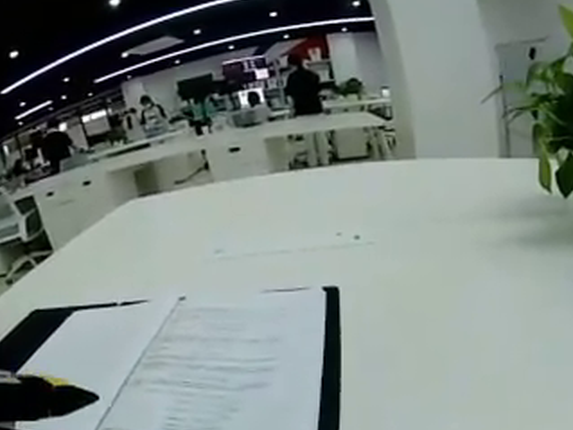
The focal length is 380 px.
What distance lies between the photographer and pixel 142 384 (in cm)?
30.5

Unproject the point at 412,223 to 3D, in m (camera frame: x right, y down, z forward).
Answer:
(0.212, 0.007, 0.619)

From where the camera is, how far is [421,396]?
267 millimetres

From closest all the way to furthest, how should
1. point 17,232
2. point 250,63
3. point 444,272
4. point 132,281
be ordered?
point 444,272 < point 132,281 < point 17,232 < point 250,63

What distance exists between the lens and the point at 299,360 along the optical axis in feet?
1.05

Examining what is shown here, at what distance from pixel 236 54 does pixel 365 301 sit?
6.51 meters

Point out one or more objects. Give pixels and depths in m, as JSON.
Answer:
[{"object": "folder", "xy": [230, 382], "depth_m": 0.301}]

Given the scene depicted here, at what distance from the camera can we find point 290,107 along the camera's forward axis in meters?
4.55

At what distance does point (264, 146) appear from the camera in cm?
243.4

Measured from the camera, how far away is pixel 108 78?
18.303 ft

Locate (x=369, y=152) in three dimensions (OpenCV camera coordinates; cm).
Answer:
(109.8, -84.7, 490.2)

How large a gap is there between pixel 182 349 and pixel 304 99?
4.38 meters

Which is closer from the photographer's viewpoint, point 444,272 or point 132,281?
point 444,272

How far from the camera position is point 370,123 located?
244.4cm

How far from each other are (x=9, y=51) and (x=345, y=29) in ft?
17.45

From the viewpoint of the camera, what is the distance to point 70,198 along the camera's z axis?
2.51m

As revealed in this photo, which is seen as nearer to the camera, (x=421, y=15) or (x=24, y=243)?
(x=421, y=15)

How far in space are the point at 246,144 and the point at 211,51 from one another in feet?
14.78
